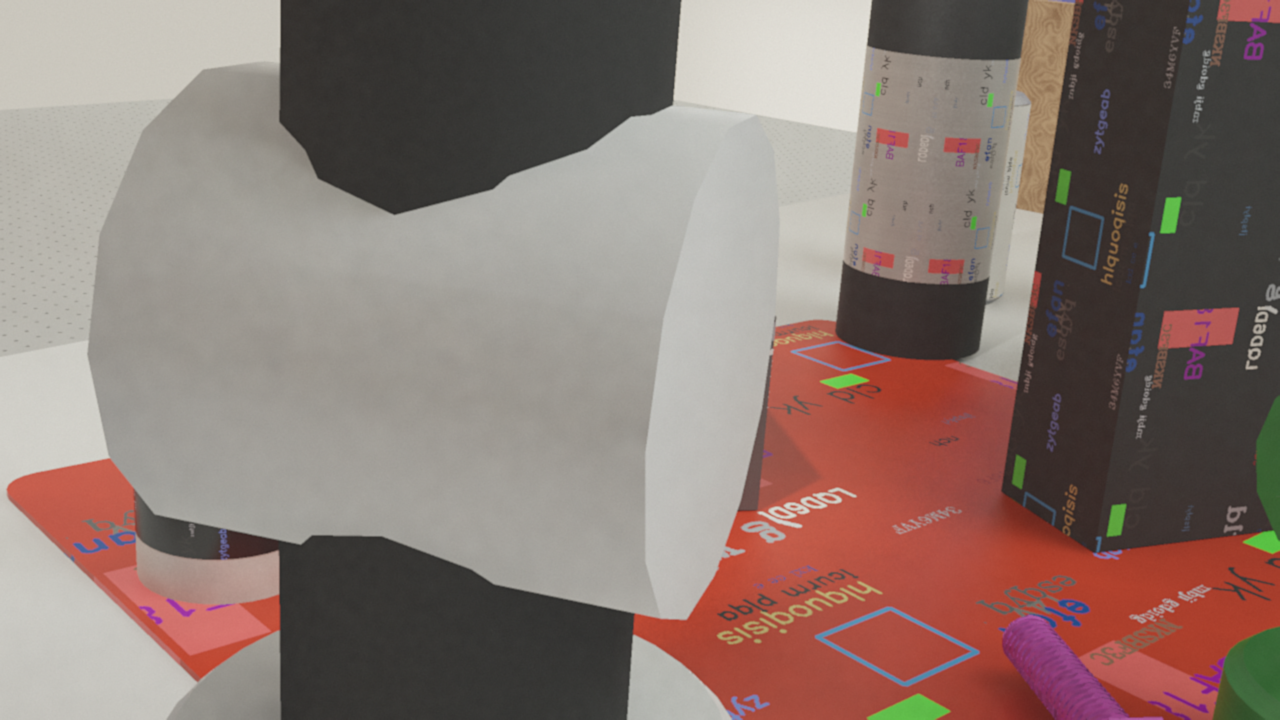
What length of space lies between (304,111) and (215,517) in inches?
3.30

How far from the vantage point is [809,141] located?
5395mm

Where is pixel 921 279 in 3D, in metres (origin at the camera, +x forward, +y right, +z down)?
(0.729, 0.140, -0.040)

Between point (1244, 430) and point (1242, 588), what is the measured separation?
0.061 meters

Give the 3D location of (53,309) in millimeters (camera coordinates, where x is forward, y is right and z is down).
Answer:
(2804, -1119, -96)

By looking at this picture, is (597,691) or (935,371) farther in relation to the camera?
(935,371)

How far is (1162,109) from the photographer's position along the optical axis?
0.483 meters

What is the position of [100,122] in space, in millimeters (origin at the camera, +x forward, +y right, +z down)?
(4799, -1762, -776)

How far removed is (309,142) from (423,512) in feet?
0.229

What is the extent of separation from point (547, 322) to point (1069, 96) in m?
0.339

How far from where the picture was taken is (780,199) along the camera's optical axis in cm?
430.8

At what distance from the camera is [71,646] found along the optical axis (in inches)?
16.72

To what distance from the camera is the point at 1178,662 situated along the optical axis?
45.4 centimetres

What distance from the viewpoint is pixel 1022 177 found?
115.0 cm

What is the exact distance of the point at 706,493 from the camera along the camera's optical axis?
292 mm

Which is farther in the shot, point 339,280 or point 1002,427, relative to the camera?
point 1002,427

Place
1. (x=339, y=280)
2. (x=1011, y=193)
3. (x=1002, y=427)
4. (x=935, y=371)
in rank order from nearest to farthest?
1. (x=339, y=280)
2. (x=1002, y=427)
3. (x=935, y=371)
4. (x=1011, y=193)

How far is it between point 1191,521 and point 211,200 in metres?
0.401

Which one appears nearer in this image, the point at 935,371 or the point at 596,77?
the point at 596,77

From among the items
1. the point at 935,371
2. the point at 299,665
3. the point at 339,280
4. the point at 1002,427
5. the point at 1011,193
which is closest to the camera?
the point at 339,280

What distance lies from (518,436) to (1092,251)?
329 millimetres

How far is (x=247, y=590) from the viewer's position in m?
0.451

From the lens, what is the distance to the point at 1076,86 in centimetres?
52.2
